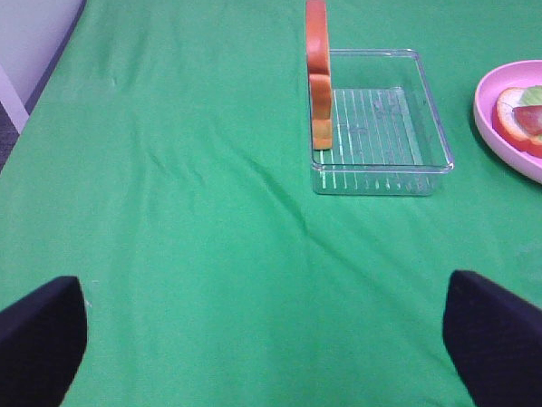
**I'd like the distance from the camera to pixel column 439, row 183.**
I'd say 44.9 cm.

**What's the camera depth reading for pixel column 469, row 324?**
That's 11.1 cm.

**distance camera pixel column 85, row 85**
Pixel column 85, row 85 sits about 55.9 cm away.

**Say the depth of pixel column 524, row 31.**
It's 64.3 cm away.

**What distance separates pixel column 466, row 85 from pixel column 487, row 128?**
My estimate is 10.9 cm.

